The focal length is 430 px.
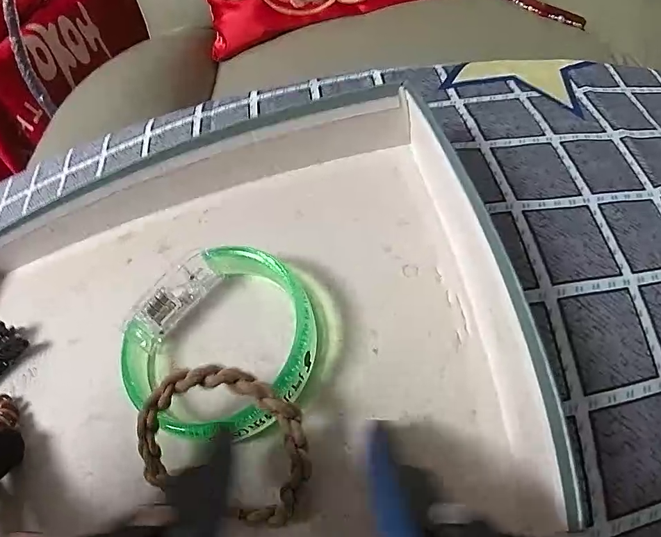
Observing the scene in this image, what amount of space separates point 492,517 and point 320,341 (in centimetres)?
8.4

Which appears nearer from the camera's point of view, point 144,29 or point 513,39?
point 513,39

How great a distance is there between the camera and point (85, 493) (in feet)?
0.424

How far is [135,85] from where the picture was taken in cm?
49.0

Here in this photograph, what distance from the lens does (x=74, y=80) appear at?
0.738 metres

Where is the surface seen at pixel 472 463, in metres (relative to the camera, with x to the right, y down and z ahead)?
(0.045, 0.058, 0.116)

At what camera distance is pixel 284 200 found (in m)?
0.195

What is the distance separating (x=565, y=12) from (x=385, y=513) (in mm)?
583

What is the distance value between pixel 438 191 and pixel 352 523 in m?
0.128

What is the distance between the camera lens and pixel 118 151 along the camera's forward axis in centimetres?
27.1

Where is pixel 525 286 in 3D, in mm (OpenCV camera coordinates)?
(73, 5, 149)

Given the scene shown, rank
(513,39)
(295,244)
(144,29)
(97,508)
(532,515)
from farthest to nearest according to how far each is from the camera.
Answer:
(144,29) → (513,39) → (295,244) → (97,508) → (532,515)

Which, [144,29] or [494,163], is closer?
[494,163]

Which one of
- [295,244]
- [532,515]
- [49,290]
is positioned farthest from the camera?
[49,290]

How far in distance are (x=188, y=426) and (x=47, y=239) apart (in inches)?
6.21

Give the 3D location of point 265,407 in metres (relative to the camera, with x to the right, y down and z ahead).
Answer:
(-0.019, 0.041, 0.121)

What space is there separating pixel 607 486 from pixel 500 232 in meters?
0.104

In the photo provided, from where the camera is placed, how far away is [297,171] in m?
0.204

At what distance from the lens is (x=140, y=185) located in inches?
7.77

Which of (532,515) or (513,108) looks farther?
(513,108)

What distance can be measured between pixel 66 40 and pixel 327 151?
0.895 meters

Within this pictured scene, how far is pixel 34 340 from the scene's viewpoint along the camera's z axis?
18.2 centimetres

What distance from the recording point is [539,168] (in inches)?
7.13
